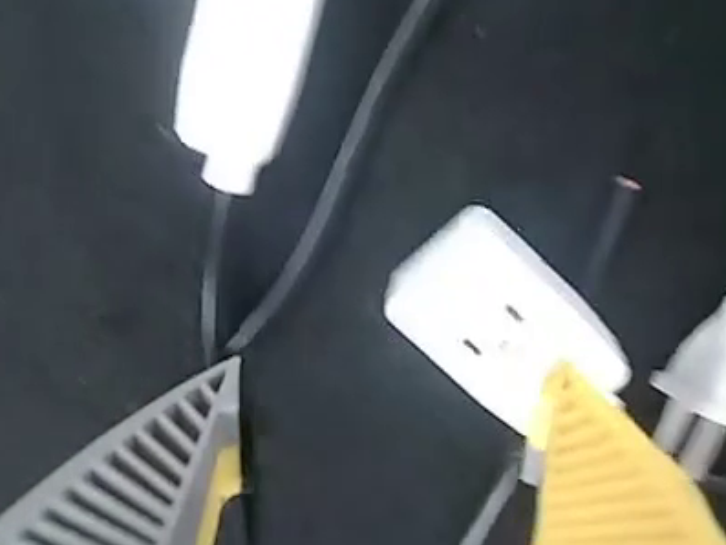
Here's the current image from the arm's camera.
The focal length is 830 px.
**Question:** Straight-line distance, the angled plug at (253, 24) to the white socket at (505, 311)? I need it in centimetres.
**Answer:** roughly 7.9 centimetres

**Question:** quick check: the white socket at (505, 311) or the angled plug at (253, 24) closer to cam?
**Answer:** The angled plug sits closer.

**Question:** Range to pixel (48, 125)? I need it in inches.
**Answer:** About 7.1 inches from the camera.

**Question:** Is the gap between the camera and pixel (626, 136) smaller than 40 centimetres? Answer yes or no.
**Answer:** Yes.

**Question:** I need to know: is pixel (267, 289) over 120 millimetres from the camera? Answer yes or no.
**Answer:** Yes.

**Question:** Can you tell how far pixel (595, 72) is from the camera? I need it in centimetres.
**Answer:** Maybe 18.2 centimetres.

